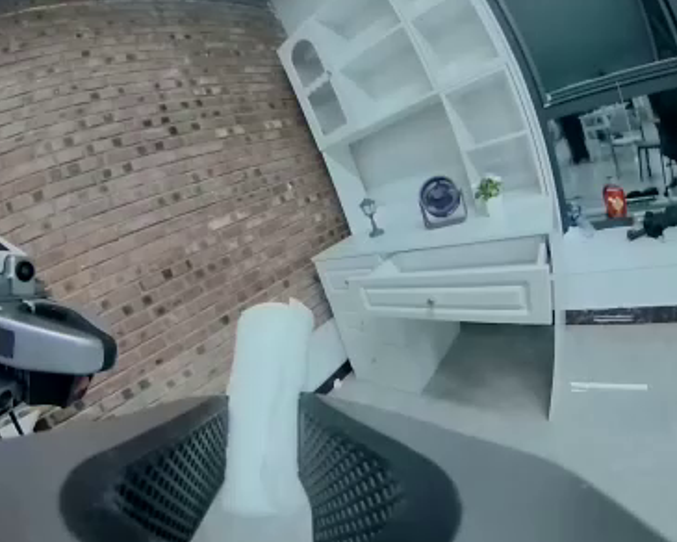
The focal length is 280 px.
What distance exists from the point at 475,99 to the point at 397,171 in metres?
0.57

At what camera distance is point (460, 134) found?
1104mm

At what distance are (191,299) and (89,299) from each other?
0.42 metres

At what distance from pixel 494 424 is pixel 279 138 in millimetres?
1738

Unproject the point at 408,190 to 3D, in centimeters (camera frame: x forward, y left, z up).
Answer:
(163.6, -42.1, 46.6)

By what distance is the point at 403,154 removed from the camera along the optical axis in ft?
5.11

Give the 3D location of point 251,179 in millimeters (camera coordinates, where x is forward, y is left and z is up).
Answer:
(1322, 427, 470)

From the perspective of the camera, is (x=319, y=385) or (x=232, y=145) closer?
(x=232, y=145)

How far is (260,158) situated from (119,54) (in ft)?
2.87

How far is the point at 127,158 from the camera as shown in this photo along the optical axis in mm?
875

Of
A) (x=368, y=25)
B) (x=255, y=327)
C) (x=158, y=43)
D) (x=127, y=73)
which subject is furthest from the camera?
(x=368, y=25)

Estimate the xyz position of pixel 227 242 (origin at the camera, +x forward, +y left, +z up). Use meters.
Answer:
(1.209, 0.507, 0.134)

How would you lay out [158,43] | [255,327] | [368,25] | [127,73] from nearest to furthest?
1. [255,327]
2. [127,73]
3. [158,43]
4. [368,25]

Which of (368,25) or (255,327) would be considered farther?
(368,25)

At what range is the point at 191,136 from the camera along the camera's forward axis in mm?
1090

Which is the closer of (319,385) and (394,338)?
(394,338)

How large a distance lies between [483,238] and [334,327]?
3.298ft

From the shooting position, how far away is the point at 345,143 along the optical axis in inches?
63.50

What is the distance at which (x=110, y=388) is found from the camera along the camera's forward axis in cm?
79.6

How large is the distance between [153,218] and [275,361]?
113.8cm

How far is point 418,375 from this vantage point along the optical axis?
1.34 metres

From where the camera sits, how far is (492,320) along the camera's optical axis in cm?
72.6

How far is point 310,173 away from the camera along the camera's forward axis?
164.6cm
